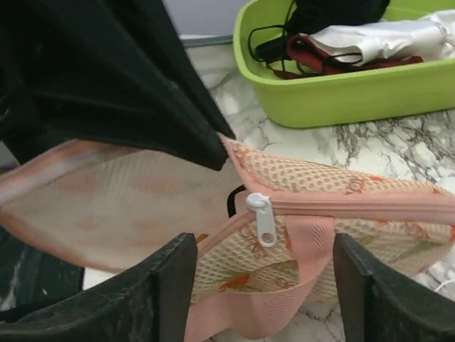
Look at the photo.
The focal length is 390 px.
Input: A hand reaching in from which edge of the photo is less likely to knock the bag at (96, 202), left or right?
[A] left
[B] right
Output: B
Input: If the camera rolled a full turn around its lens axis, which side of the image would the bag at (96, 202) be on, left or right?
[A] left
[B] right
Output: A
